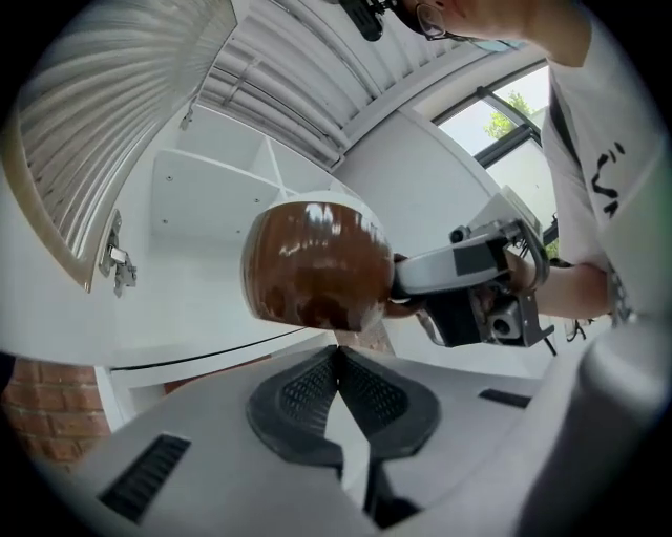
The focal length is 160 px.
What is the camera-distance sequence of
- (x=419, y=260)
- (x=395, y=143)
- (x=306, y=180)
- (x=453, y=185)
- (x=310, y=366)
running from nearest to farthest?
(x=310, y=366) < (x=419, y=260) < (x=306, y=180) < (x=453, y=185) < (x=395, y=143)

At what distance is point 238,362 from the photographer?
5.45 inches

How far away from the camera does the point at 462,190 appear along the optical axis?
88.7cm

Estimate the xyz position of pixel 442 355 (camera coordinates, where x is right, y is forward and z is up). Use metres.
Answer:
(0.600, 0.732, -0.498)

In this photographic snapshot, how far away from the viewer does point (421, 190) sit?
41.57 inches

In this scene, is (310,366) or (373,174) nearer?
(310,366)

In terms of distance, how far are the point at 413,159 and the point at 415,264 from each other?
1450mm

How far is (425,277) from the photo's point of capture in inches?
3.77

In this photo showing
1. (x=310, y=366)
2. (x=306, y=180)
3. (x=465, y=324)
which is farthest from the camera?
(x=306, y=180)

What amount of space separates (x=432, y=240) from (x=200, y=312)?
4.104ft

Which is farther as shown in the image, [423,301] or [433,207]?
[433,207]

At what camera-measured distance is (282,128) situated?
896 mm

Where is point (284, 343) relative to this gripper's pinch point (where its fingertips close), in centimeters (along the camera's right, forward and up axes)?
(-7.5, 7.7, -4.5)

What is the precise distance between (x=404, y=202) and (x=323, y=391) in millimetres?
1311

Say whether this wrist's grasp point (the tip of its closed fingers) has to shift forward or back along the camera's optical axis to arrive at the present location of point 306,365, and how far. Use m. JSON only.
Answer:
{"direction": "back", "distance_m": 0.033}

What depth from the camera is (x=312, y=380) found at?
0.07 metres

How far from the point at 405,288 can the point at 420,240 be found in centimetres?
111.9

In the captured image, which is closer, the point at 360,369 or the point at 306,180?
the point at 360,369

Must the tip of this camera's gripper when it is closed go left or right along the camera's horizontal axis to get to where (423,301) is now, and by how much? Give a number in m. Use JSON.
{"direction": "right", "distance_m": 0.056}

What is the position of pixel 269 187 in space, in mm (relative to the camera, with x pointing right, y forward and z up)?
(-159, 337, 191)

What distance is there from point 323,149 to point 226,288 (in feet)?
4.39

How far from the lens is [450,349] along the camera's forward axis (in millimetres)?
709

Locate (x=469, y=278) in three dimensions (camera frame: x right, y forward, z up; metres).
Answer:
(0.090, 0.089, -0.008)

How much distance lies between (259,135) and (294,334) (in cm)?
64.6

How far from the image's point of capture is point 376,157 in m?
1.28

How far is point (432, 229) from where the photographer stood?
3.306 ft

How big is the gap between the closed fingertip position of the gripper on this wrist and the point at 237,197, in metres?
0.39
